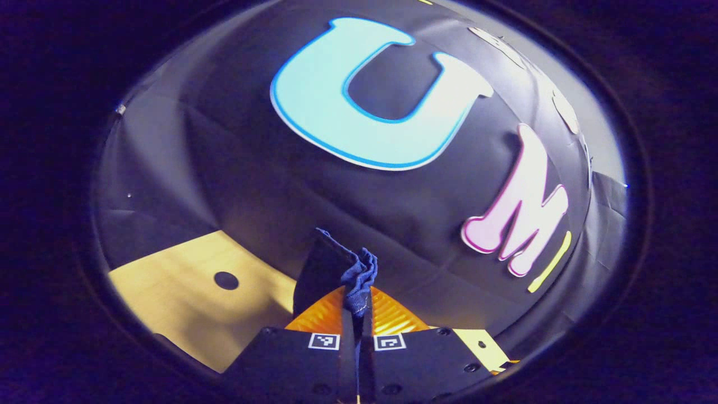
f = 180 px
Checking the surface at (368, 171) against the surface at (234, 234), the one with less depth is the surface at (368, 171).
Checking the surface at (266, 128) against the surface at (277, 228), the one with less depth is the surface at (266, 128).
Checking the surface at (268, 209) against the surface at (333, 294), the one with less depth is the surface at (333, 294).
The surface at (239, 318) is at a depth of 19.7 cm.
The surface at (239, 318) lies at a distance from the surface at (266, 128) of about 35.7 cm.
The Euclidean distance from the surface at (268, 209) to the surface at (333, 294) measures 22.9 cm.
